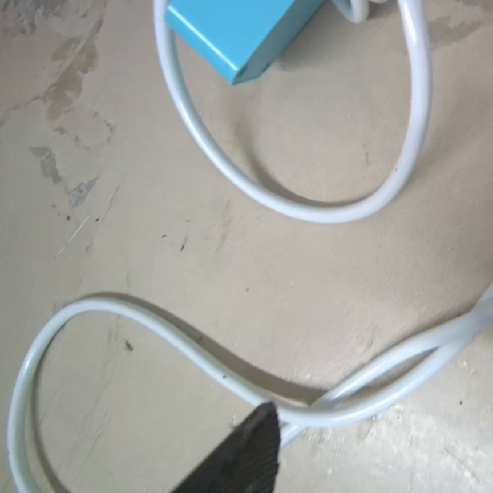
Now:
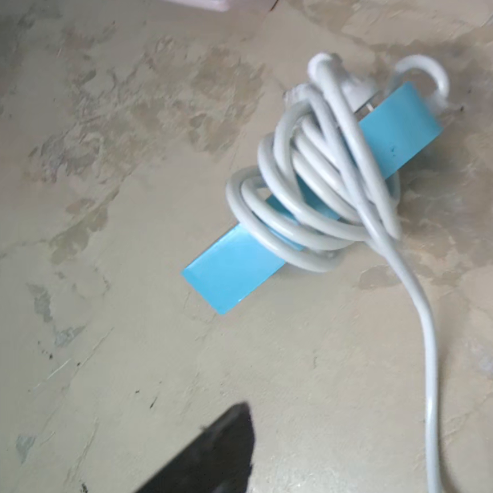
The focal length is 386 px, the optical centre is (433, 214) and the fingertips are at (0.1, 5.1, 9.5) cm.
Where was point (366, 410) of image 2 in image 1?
[443, 202]
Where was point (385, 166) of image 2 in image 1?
out of view
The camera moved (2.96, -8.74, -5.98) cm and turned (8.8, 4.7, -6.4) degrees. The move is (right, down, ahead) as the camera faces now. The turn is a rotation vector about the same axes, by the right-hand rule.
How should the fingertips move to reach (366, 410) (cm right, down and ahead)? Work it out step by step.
In image 1: (443, 202)
Lens distortion: small, but non-square pixels can throw off triangulation
Estimated depth ≈ 22.9 cm
Right of the camera ≈ -4.0 cm
Down from the camera ≈ 10.9 cm
Offset = (right, down, depth) − fingertips = (-4.0, 10.9, 22.9) − (0.1, 5.1, 9.5) = (-4.1, 5.8, 13.4) cm
Between the fingers? no
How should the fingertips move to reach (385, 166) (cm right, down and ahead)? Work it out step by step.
In image 1: out of view, so can't triangulate
Estimated depth ≈ 20.7 cm
Right of the camera ≈ -2.6 cm
Down from the camera ≈ -2.4 cm
Offset = (right, down, depth) − fingertips = (-2.6, -2.4, 20.7) − (0.1, 5.1, 9.5) = (-2.7, -7.5, 11.2) cm
Between the fingers? no
